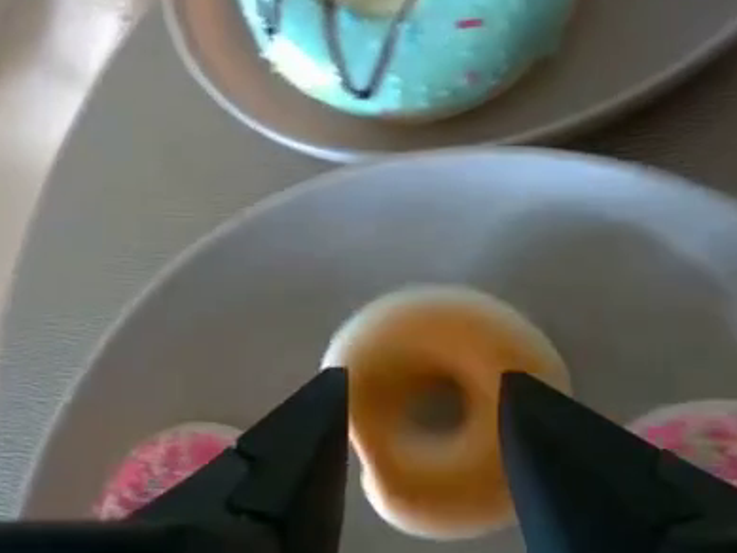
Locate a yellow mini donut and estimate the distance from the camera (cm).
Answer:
[431,336], 11.1 cm

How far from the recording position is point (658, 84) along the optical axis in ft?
0.42

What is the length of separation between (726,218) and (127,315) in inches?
5.02

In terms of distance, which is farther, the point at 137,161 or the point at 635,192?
the point at 137,161

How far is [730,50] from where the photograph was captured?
0.14 meters

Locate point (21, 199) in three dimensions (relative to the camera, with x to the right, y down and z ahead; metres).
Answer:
(-0.127, -0.028, 0.227)

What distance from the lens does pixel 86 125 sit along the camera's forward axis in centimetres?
22.2

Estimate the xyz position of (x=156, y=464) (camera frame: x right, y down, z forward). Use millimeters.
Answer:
(-49, 44, 142)

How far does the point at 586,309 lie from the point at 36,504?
0.436 ft

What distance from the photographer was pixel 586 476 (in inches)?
2.83

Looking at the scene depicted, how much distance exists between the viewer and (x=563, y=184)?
117mm

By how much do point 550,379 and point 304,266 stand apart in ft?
0.21

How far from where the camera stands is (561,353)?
12.5cm

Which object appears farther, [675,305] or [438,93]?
[438,93]

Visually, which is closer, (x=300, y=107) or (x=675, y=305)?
(x=675, y=305)

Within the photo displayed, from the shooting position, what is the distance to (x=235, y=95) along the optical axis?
6.85 inches

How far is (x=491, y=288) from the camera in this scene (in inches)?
5.31

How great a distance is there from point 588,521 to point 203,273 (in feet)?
0.34
